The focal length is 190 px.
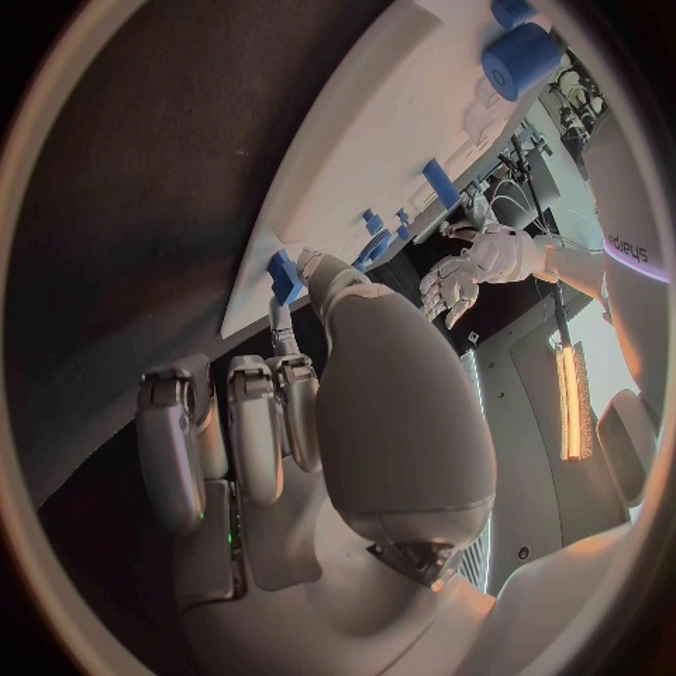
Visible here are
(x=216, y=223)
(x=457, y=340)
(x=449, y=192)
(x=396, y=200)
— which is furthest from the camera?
(x=457, y=340)

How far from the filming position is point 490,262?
0.29 meters

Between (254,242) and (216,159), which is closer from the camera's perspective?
(216,159)

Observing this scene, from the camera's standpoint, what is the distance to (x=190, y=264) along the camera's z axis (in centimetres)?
7.3

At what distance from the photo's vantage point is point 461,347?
2.72 metres

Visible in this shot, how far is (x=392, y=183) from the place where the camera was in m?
0.12

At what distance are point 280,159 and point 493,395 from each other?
2636mm

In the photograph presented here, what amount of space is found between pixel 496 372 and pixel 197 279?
2.89 metres

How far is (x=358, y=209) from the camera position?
4.75 inches

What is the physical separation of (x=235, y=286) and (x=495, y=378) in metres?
2.80

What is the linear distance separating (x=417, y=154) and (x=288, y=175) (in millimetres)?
91

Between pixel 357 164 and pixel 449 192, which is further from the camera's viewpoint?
pixel 449 192

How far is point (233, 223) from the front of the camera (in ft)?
0.25

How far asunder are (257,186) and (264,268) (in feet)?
0.18

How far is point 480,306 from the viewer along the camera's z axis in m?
2.42

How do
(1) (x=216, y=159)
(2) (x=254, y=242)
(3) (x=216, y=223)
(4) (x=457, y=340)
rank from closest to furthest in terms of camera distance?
(1) (x=216, y=159) → (3) (x=216, y=223) → (2) (x=254, y=242) → (4) (x=457, y=340)

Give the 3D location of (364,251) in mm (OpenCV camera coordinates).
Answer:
(48, -106, 277)

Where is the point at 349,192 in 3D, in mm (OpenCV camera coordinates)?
(9, -63, 92)

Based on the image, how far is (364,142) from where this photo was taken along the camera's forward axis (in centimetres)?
6.2

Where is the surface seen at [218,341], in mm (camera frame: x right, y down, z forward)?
(-119, 3, 178)

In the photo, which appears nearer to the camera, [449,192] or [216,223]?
[216,223]

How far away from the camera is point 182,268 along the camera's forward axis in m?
0.07

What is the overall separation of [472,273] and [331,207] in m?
0.37
